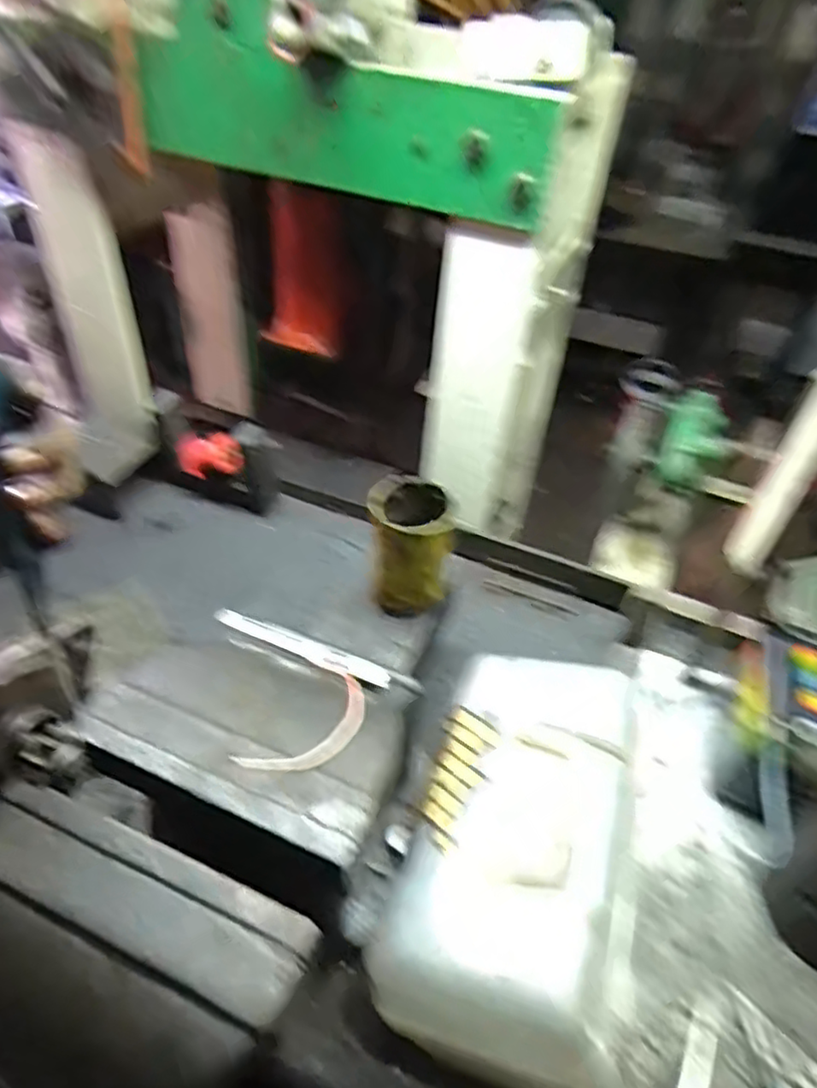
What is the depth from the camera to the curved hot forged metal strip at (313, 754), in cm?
44.6
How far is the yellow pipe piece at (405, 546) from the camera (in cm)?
62.7
